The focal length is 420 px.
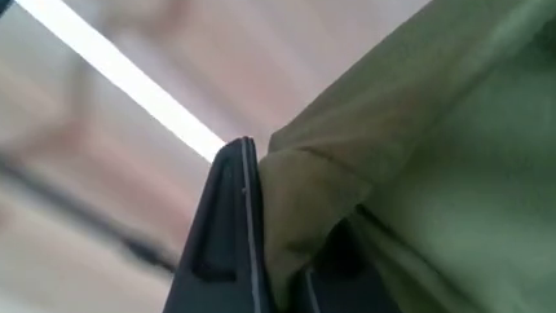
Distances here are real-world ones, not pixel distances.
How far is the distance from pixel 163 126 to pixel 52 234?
0.247m

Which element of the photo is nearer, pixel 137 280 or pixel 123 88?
pixel 123 88

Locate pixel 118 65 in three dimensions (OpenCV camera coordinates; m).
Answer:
(-0.218, -0.125, 0.559)

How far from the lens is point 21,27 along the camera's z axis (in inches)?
19.25

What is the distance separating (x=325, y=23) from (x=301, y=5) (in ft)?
0.200

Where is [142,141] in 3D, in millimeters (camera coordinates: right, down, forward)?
(-212, -24, 642)

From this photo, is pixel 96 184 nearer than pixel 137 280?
Yes

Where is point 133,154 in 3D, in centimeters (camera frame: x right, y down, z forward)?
(-23.1, -0.4, 65.5)

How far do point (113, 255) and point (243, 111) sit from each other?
0.342 meters

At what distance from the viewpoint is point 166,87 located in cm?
62.0

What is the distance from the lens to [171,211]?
0.753 m

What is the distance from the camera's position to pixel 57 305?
2.138 feet

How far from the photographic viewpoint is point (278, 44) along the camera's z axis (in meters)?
0.707

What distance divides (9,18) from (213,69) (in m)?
0.299

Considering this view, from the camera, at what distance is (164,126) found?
0.638 meters

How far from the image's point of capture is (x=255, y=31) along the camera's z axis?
0.673 m

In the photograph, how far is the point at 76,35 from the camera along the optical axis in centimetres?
51.9

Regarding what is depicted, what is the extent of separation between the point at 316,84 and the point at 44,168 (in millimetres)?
476

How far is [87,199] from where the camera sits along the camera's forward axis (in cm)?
63.4

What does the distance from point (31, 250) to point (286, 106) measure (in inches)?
19.15
